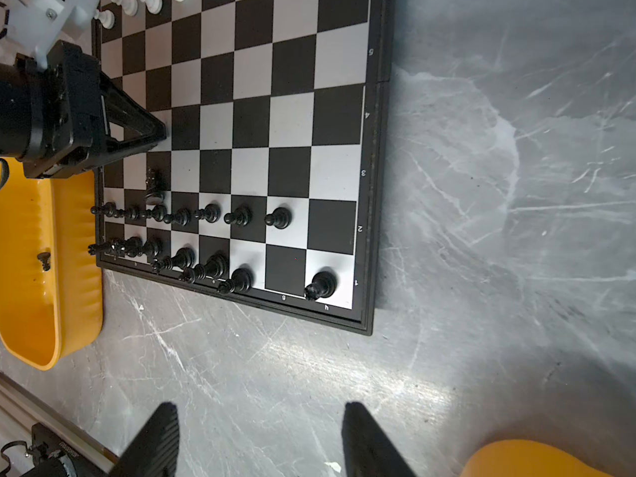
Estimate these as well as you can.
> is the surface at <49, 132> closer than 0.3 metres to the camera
Yes
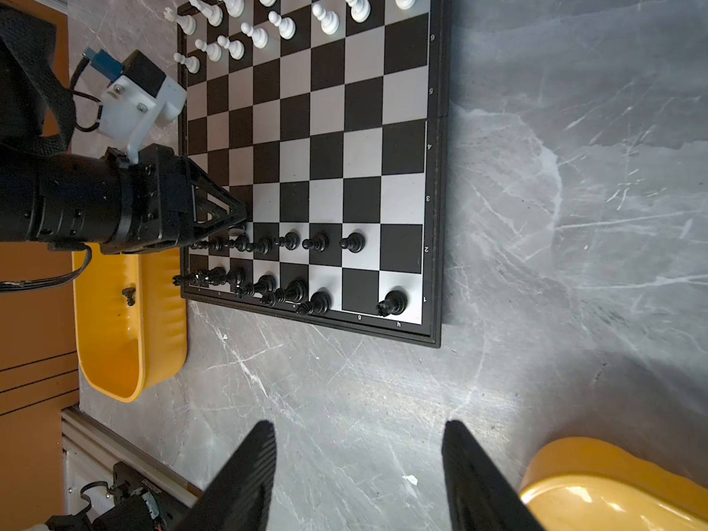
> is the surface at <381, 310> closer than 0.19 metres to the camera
No
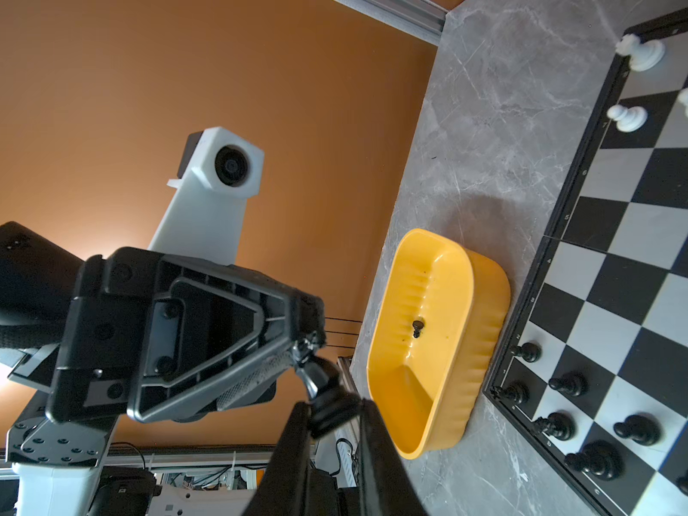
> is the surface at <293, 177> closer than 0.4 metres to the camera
No
